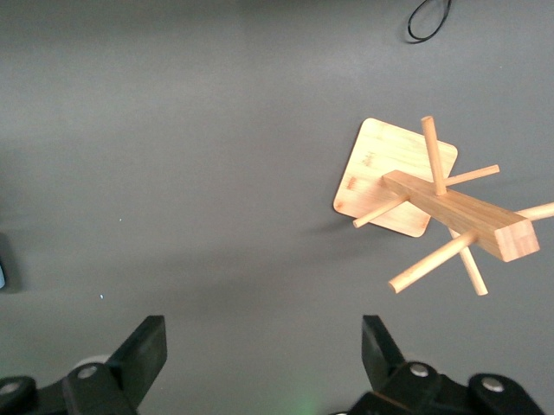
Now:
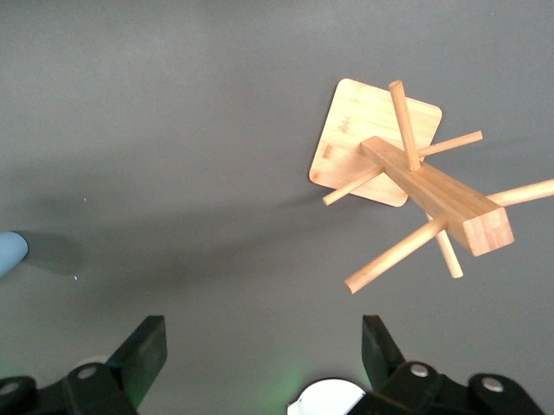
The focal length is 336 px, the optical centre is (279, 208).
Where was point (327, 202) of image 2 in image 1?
[357, 225]
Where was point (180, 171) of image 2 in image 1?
[213, 196]
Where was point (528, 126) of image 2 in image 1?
[537, 166]
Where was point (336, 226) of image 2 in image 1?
[357, 254]
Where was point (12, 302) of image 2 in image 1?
[37, 318]
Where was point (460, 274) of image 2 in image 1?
[485, 292]
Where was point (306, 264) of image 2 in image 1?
[327, 291]
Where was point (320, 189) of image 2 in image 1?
[343, 218]
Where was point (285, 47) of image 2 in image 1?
[316, 89]
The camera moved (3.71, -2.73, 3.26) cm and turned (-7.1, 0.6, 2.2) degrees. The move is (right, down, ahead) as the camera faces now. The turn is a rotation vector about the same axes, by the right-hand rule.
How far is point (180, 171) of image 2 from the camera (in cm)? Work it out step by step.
In image 1: (213, 196)
Lens distortion: small
Without the rotation = (213, 196) rotated by (7.1, -0.6, -2.2) degrees = (207, 157)
Parallax in x = 207 − 180 = 27 px
Pixels from centre = 207 − 279 = -72 px
Depth = (focal length × move right − pixels from centre × move ahead) / parallax = (336 × 3.71 − (-72) × 3.26) / 27 = (1246.56 − (-234.72)) / 27 = 1481.28 / 27 = 54.9 cm
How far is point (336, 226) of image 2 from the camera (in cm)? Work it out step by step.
In image 1: (357, 254)
Lens distortion: small
Without the rotation = (357, 254) rotated by (7.1, -0.6, -2.2) degrees = (354, 209)
Parallax in x = 354 − 336 = 18 px
Pixels from centre = 354 − 279 = 75 px
Depth = (focal length × move right − pixels from centre × move ahead) / parallax = (336 × 3.71 − 75 × 3.26) / 18 = (1246.56 − 244.5) / 18 = 1002.06 / 18 = 55.7 cm
